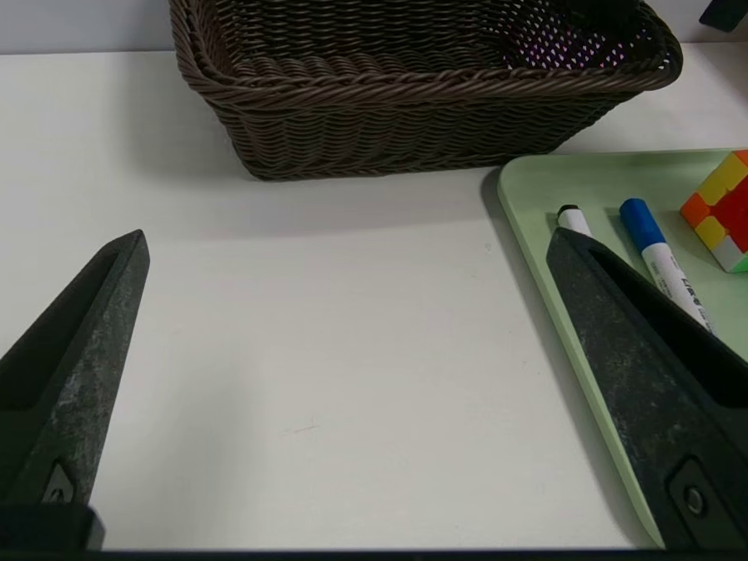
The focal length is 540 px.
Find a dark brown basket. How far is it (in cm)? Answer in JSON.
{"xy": [343, 97], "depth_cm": 27.3}
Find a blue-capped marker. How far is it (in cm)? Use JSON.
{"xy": [647, 232], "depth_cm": 33.7}
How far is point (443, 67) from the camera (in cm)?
44.1
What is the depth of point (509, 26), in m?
0.443
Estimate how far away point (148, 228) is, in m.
0.342
